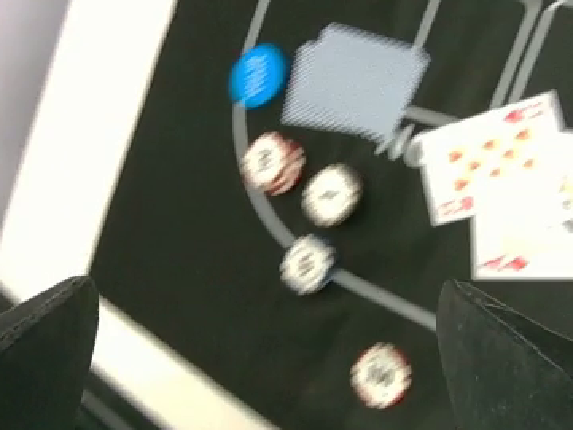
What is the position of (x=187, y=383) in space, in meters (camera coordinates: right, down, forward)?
(-0.084, 0.142, 0.531)

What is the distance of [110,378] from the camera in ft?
1.93

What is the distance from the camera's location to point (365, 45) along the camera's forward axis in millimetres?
462

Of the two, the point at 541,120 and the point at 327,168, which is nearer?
the point at 541,120

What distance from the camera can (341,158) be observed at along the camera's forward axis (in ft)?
1.52

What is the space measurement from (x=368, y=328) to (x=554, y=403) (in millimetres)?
353

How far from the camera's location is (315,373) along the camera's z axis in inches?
18.03

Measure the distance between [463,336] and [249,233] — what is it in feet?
1.26

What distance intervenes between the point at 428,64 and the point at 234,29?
188mm

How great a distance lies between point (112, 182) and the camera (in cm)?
61.3

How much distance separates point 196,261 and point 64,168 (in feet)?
0.72

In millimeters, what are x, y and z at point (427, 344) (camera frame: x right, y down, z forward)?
(92, 85, 412)

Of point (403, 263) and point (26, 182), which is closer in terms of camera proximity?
point (403, 263)

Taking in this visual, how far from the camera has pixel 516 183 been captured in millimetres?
388

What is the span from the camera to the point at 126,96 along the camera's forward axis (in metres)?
0.61

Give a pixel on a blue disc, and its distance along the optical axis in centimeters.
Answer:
[255,75], 51.1 centimeters

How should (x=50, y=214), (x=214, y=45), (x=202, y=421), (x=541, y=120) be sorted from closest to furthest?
1. (x=541, y=120)
2. (x=202, y=421)
3. (x=214, y=45)
4. (x=50, y=214)

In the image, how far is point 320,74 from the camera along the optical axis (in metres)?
0.48
